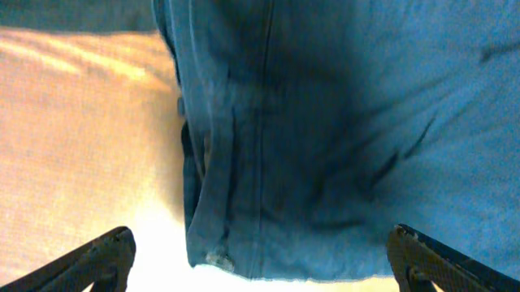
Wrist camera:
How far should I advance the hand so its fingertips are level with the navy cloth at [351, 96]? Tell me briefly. I'd say 11.6 cm.
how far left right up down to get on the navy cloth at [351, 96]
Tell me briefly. 6.5 cm to the right and 2.1 cm up, roughly.
